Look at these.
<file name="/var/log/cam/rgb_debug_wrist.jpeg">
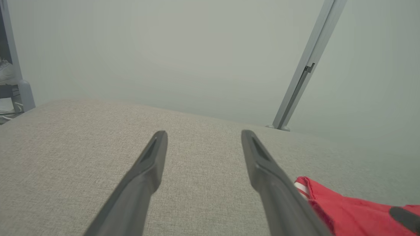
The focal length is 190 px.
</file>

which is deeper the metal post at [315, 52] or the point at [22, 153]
metal post at [315, 52]
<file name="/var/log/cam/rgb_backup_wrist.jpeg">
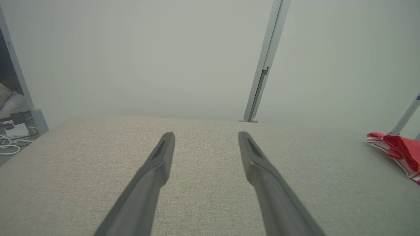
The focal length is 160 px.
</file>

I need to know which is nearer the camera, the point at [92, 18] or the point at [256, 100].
point at [92, 18]
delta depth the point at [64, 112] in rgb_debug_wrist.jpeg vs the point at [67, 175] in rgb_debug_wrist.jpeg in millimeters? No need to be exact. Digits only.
127
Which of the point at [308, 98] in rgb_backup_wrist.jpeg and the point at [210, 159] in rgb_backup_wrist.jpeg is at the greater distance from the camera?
point at [308, 98] in rgb_backup_wrist.jpeg
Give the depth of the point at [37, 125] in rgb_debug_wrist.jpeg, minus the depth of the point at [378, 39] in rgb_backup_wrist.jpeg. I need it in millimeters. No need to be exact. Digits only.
-425
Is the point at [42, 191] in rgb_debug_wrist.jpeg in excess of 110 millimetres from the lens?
yes
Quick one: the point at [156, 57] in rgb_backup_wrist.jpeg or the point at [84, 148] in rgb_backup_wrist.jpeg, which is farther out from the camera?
point at [156, 57] in rgb_backup_wrist.jpeg
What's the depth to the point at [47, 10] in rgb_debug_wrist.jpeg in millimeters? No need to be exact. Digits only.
566
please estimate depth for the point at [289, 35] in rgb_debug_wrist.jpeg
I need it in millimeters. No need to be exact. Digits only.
616
